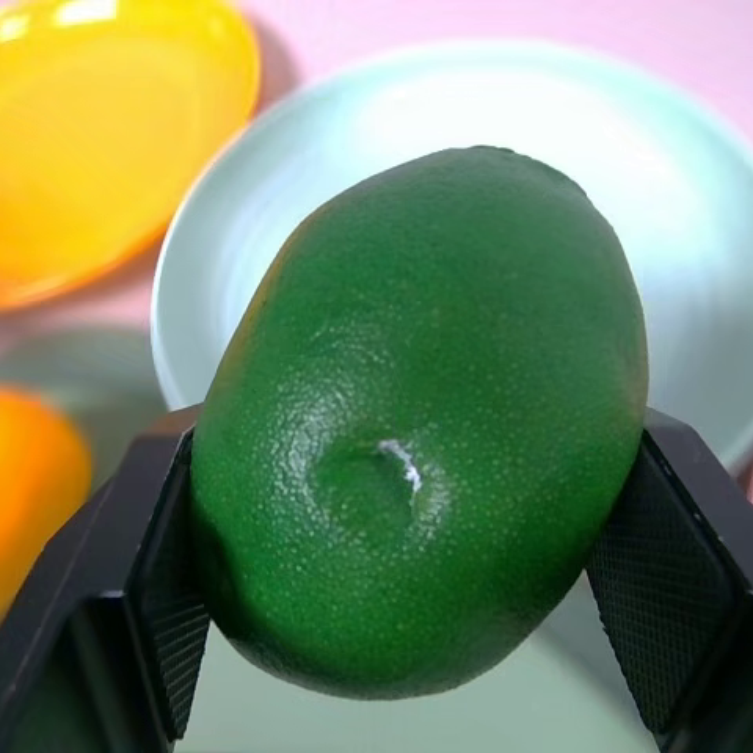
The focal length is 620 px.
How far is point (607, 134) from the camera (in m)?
0.222
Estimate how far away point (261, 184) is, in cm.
23.1
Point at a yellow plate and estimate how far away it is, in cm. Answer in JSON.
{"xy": [124, 109], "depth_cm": 29.8}
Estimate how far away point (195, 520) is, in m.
0.072
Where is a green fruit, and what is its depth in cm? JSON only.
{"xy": [421, 424], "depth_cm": 6.3}
